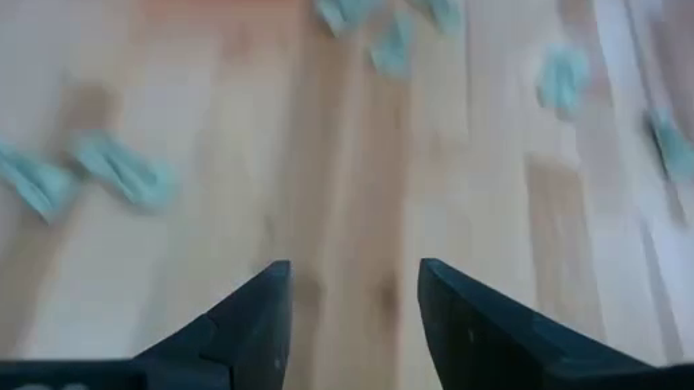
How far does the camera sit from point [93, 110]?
~22.9 centimeters.

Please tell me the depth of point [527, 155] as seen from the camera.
~31.5 centimeters.

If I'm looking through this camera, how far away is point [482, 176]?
~29.3 centimeters.

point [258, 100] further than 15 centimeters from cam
Yes.

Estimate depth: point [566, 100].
~35.1 centimeters.

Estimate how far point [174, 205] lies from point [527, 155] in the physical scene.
~23.8 centimeters.

